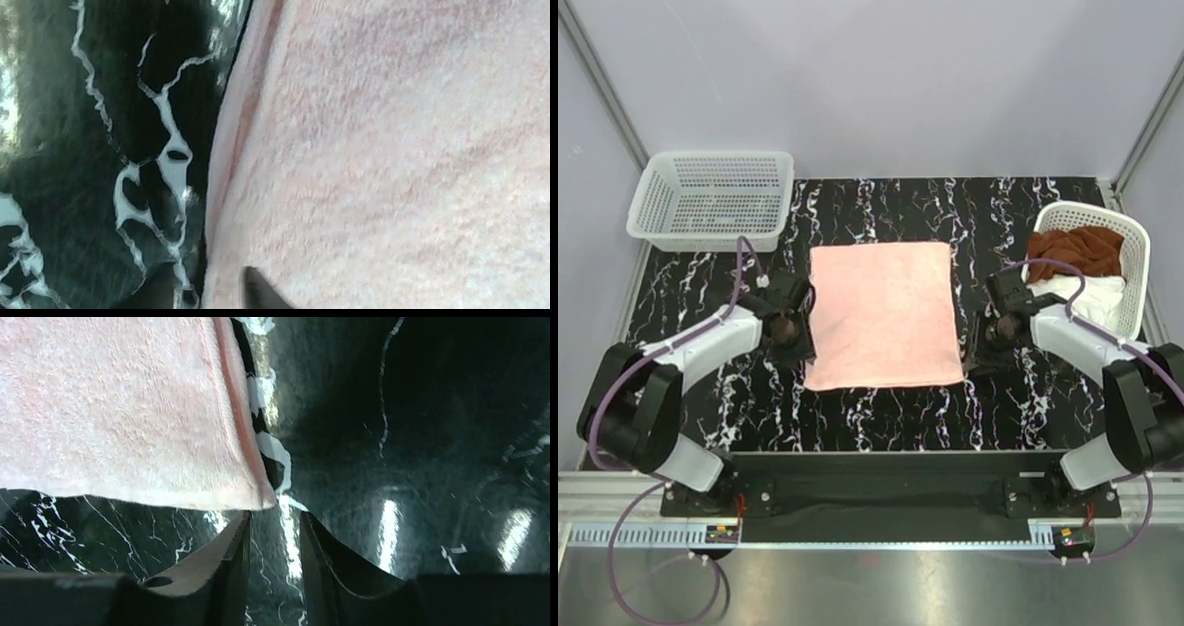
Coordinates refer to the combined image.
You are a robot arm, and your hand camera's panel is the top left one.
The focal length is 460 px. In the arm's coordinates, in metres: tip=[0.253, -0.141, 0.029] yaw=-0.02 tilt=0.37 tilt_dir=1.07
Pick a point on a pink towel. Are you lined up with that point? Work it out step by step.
Pink towel: at (400, 146)
Where the gripper would land: (200, 246)
Error right in the picture: about 0.066 m
Error up in the picture: about 0.038 m
Picture right, in the arm's axes = (cos(yaw), sin(yaw)) = (cos(-0.02), sin(-0.02)) = (1.000, -0.020)
Picture up, in the arm's axes = (-sin(yaw), cos(yaw)) = (0.020, 1.000)
Move = error right * picture right + error up * picture up = 0.066 * (1.000, -0.020) + 0.038 * (0.020, 1.000) = (0.067, 0.037) m
New position = tip + move = (0.253, -0.141) + (0.067, 0.037) = (0.320, -0.104) m
Length of the move = sqrt(0.067^2 + 0.037^2) = 0.077 m
Lined up (within 0.02 m)? 0.077 >= 0.02, so no
